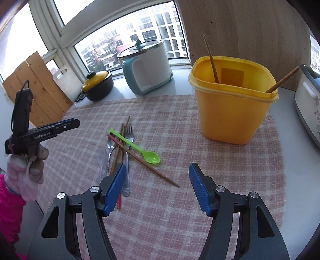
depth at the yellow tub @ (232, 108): 0.146 m
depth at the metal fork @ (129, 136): 0.311 m
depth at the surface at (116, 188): 0.083 m
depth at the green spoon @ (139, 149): 0.270 m
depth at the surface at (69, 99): 0.582 m
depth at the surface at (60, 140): 0.416 m
